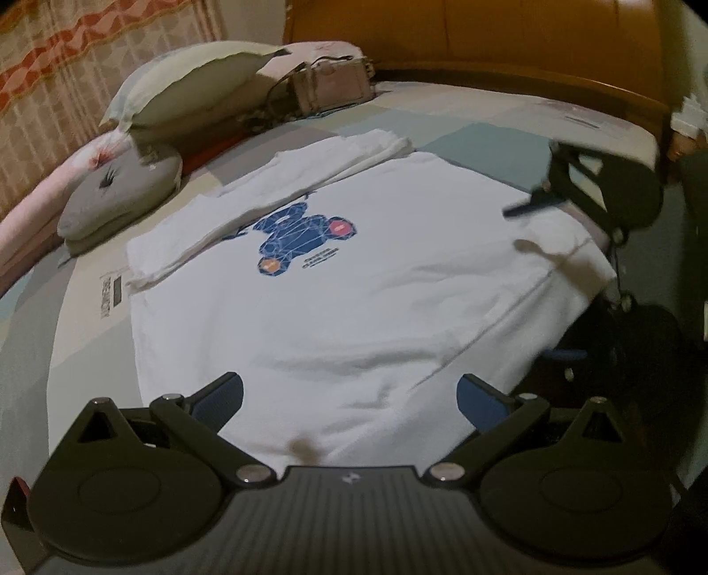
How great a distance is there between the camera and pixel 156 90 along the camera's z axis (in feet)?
1.671

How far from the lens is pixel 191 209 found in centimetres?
46.5

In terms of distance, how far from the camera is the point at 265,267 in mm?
312

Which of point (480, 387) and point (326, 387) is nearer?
point (480, 387)

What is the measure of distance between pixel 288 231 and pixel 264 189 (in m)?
0.137

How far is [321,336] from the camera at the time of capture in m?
0.236

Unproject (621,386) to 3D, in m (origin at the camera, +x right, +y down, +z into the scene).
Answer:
(0.166, 0.054, 0.146)

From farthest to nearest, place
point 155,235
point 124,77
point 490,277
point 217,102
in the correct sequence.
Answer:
1. point 124,77
2. point 217,102
3. point 155,235
4. point 490,277

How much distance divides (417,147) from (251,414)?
1.430 ft

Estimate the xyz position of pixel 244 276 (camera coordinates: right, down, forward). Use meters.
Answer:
(-0.103, -0.022, 0.311)

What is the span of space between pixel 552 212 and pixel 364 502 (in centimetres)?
32.4

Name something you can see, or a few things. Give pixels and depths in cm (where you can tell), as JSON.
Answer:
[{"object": "beige handbag", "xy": [332, 89], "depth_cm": 75.1}, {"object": "long band", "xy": [283, 194]}, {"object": "pink floral pillow", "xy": [26, 220]}, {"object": "grey contoured cushion", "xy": [119, 199], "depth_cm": 50.4}, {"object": "wooden headboard", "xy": [486, 40], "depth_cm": 63.3}, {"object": "white T-shirt", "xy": [354, 309], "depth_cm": 24.9}]

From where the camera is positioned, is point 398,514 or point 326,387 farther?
point 326,387

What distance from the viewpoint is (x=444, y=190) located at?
13.49 inches

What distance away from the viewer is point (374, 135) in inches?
19.62

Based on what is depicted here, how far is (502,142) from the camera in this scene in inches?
16.77

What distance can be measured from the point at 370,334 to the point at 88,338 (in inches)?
13.42

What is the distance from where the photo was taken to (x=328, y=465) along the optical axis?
0.564ft
